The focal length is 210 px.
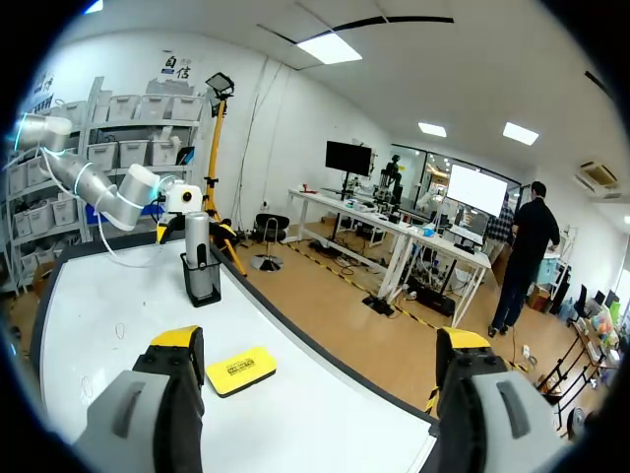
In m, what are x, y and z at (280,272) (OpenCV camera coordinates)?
(-0.419, 0.323, 2.119)

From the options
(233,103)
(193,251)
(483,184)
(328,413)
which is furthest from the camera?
(233,103)

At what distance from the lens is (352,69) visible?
2264 millimetres

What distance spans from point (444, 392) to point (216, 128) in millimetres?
2026

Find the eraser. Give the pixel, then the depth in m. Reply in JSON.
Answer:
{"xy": [241, 370], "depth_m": 0.249}

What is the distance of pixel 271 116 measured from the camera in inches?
98.41

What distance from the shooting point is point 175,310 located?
0.342 m

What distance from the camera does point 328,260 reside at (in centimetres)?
261.0

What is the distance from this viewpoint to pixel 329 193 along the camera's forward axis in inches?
110.39

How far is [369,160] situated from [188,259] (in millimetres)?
2270

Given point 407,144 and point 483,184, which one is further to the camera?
point 407,144

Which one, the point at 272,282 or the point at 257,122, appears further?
the point at 257,122

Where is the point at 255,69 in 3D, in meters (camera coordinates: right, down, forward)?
(-0.876, -2.322, 1.984)

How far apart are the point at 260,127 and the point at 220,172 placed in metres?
0.833

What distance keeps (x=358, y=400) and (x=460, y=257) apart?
152.7 cm

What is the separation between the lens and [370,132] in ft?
14.329

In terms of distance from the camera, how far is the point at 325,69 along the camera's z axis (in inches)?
94.44

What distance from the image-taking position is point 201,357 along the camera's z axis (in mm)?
76
